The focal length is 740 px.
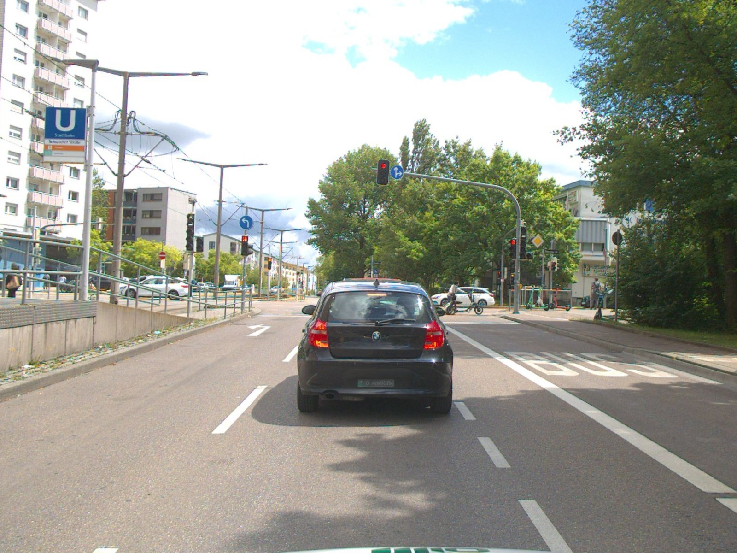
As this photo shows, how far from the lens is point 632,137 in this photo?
16481 mm

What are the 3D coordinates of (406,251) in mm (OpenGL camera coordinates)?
(3437, 2207, -68196)

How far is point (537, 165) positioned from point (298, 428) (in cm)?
5966

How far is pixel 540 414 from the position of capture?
8.17m

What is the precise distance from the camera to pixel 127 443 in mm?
6621

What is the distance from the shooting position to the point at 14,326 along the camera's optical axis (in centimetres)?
1011

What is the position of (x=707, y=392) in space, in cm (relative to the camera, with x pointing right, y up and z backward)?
(462, -151, -1002)

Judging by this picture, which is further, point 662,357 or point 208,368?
point 662,357

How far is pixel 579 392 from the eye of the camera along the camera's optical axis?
997 cm

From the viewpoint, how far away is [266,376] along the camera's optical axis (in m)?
11.2

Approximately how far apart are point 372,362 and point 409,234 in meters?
66.8

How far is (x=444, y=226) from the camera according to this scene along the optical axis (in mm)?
62080

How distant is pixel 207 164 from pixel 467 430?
51137 millimetres

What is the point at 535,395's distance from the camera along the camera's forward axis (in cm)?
960

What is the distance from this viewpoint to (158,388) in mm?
9770

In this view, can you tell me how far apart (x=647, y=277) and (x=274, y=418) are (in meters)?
18.5

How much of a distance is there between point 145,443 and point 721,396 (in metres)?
7.30

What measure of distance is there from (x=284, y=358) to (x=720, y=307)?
16010 mm

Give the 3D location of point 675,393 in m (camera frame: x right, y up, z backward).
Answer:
(4.14, -1.51, -9.92)

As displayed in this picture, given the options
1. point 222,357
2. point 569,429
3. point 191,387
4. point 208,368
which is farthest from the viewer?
point 222,357

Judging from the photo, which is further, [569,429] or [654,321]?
[654,321]

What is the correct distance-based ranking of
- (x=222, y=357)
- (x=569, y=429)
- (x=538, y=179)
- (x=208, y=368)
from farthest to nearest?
(x=538, y=179)
(x=222, y=357)
(x=208, y=368)
(x=569, y=429)
